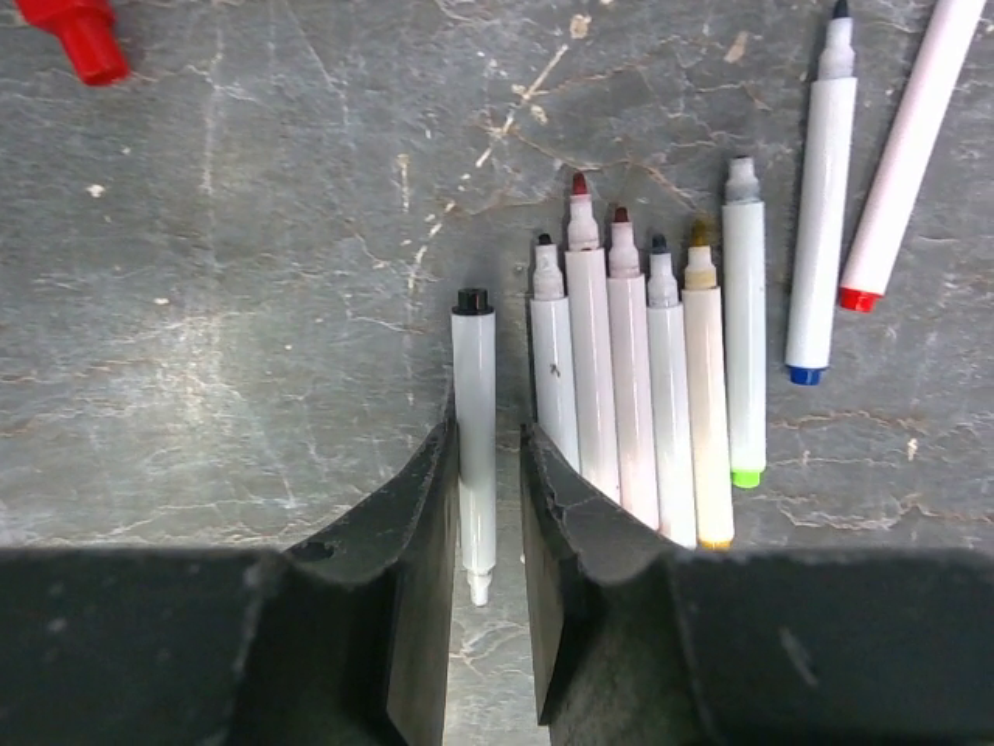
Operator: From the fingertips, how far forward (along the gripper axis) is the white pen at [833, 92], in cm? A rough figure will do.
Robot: 5 cm
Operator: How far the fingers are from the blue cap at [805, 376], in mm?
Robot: 81 mm
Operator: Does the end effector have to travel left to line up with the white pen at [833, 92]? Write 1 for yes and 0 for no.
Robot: 0
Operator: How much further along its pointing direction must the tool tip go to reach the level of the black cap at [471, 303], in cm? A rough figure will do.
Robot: 2 cm
